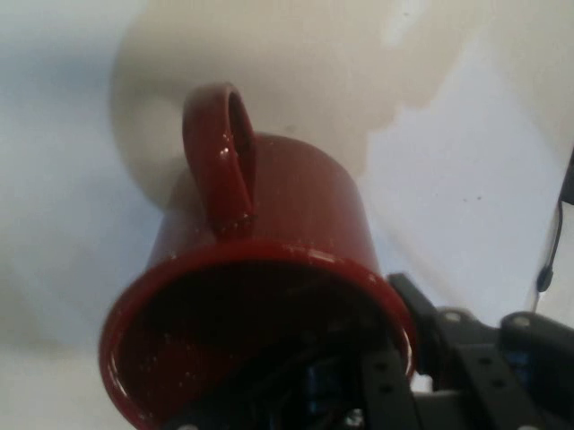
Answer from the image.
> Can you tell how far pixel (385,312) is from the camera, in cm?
14.6
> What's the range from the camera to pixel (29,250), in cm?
24.8
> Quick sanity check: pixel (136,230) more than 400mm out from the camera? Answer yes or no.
No
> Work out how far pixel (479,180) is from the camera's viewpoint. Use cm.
25.4
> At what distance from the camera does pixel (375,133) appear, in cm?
24.0
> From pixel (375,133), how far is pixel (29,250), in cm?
16.4
